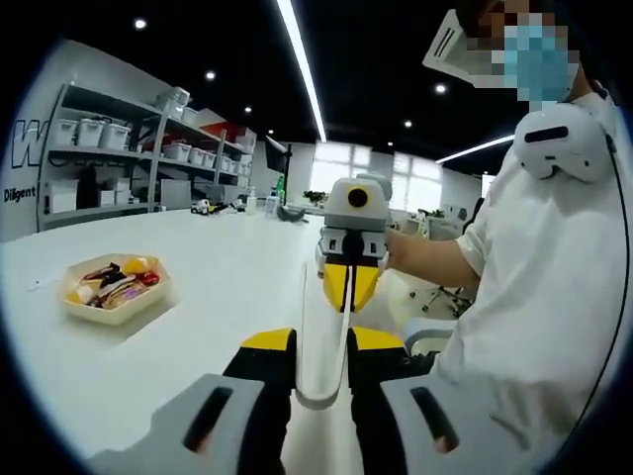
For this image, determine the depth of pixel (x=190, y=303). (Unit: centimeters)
24.1 centimeters, roughly.
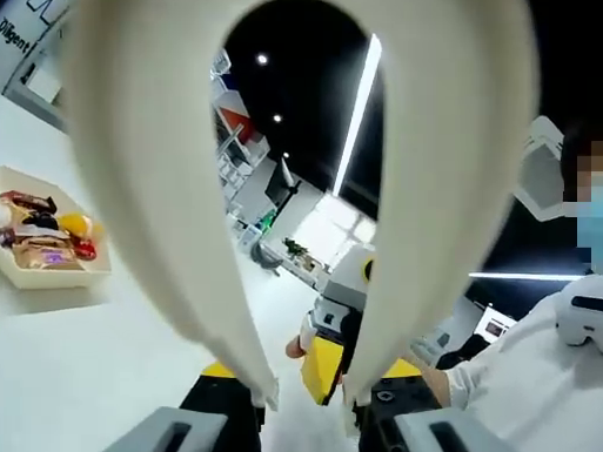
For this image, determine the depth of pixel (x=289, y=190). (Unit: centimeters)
232.0 centimeters, roughly.
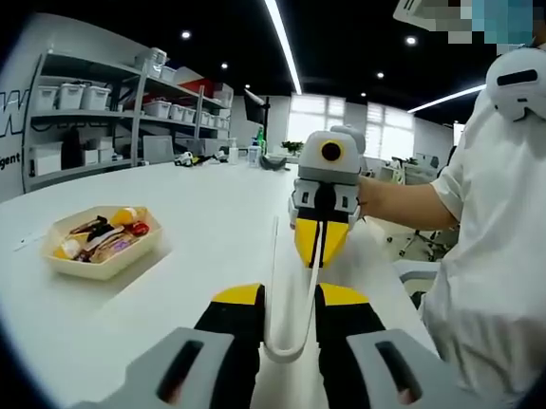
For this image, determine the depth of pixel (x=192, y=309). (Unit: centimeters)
15.7 centimeters, roughly.
